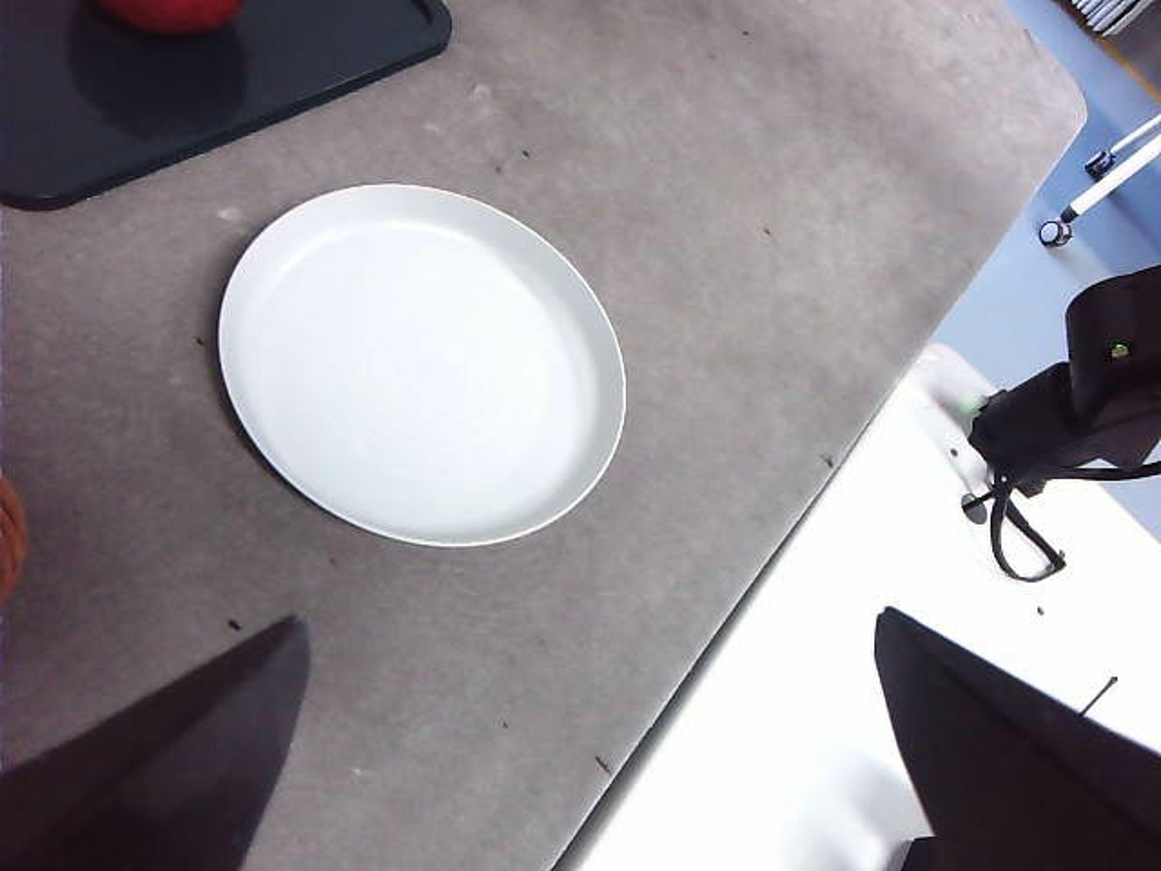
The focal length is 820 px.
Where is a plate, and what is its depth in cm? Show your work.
Position in the image: (423, 363)
Edge pixels: (234, 272), (610, 460)
Size in the image = √((610 − 234)² + (460 − 272)²) = 420 px
Real size ≈ 18.8 cm
Distance from the camera = focal length × real size / size in the image = 820 × 18.8 / 420 = 36.7 cm
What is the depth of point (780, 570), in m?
0.43
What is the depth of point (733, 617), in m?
0.41
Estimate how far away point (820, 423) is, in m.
0.49
